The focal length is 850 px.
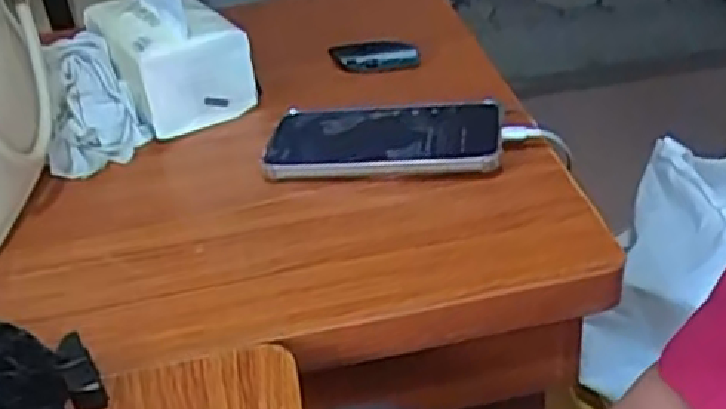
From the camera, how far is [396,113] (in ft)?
2.025

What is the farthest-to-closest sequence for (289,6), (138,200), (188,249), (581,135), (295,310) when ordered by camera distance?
(581,135)
(289,6)
(138,200)
(188,249)
(295,310)

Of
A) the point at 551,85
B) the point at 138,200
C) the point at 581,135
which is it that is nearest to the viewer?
the point at 138,200

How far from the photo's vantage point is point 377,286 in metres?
0.495

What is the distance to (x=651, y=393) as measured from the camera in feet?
1.226

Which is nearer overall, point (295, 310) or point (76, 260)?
point (295, 310)

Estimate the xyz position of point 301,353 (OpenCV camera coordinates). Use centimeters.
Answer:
(-3.4, 8.3, 47.8)

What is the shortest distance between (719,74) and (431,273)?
157.5 centimetres

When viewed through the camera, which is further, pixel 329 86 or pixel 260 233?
pixel 329 86

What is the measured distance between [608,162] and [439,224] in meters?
1.293

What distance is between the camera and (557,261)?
0.495 meters

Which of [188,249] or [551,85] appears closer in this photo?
[188,249]

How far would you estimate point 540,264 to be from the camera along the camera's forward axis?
0.495 metres

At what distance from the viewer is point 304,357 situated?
480mm

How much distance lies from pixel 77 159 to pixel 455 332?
31.7 cm

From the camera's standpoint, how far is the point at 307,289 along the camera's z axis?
1.643ft

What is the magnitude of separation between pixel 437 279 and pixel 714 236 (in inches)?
11.00

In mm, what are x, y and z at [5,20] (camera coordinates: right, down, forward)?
(-243, -126, 584)

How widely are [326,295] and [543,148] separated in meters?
0.196

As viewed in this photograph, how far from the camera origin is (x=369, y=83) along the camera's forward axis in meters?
0.706

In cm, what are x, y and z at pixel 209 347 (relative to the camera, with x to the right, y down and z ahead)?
(-8.4, 7.8, 47.0)

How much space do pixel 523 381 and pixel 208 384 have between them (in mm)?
219

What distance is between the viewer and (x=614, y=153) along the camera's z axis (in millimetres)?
1758
